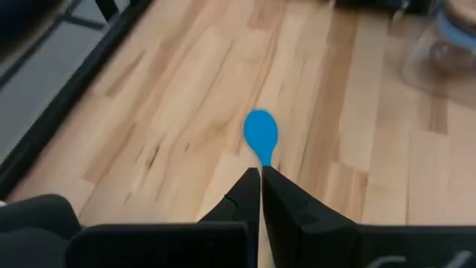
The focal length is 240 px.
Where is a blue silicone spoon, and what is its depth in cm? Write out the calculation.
Location: (260, 130)
Endpoints: (245, 138), (277, 138)
Apparent size = 277 - 245 = 32 px
Physical size ≈ 4.1 cm
Distance from the camera = focal length * physical size / apparent size = 240 * 4.1 / 32 = 30.7 cm
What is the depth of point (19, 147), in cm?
30.2
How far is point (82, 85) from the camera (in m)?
0.352
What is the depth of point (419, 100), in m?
0.325
